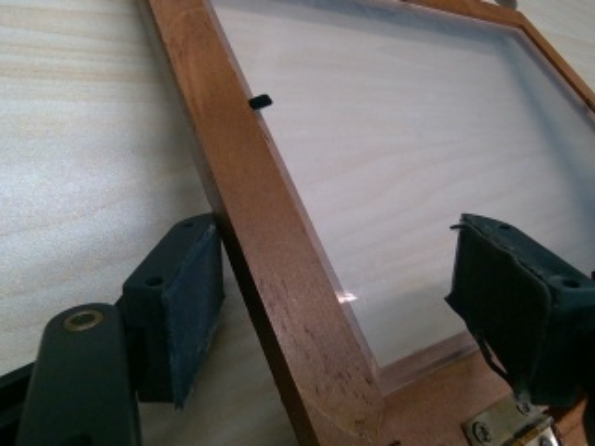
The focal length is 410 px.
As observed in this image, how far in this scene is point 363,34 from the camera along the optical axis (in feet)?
0.666

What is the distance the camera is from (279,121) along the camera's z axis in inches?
6.09

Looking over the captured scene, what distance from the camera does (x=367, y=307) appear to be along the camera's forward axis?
0.463ft

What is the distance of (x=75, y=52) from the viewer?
0.126m

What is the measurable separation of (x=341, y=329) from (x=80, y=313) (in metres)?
0.048

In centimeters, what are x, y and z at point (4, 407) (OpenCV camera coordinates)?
(-4.4, 2.8, 6.1)

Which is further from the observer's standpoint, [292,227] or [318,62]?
[318,62]

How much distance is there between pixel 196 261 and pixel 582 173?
0.906 ft

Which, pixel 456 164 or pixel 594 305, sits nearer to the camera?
pixel 594 305

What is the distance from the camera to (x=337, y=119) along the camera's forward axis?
6.70 inches

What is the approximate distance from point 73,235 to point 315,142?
0.300ft

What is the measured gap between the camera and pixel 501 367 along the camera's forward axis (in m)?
0.081

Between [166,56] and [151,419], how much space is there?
0.305 ft

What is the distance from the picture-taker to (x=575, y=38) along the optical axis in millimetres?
360

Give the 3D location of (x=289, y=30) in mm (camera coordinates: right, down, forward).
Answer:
(-4, -85, 177)

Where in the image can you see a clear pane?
[432, 140]

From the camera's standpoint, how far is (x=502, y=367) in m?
0.081

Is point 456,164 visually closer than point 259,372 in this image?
No
